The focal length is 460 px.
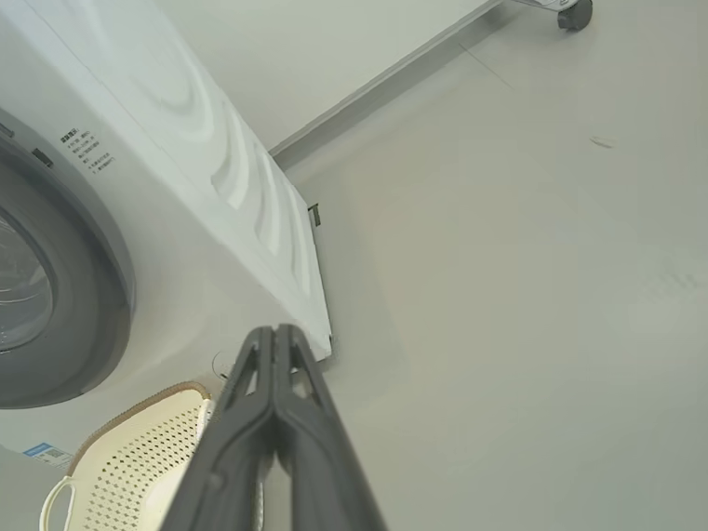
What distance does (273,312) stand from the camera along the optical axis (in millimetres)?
588

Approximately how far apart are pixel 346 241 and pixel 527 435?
471mm

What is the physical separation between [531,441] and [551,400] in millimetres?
49

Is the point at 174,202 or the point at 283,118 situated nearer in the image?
the point at 174,202

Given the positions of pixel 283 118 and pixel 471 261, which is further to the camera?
pixel 283 118

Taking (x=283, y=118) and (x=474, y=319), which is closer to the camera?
(x=474, y=319)

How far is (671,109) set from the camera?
2.285 ft

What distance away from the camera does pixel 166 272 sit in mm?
518

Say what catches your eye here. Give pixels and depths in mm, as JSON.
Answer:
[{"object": "basket", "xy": [123, 487], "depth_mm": 661}]

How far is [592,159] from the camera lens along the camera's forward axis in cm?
70.8

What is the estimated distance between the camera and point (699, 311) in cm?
50.6

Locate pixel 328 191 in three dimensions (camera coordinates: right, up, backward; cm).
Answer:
(-5.7, 16.2, -102.2)

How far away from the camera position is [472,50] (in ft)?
3.589

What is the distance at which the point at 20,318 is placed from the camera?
55.6 cm

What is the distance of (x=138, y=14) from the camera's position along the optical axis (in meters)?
0.585

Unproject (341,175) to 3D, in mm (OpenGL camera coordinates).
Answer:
(-29, 198, -1035)

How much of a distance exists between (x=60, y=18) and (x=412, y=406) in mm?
567

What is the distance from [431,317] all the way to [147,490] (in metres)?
0.515
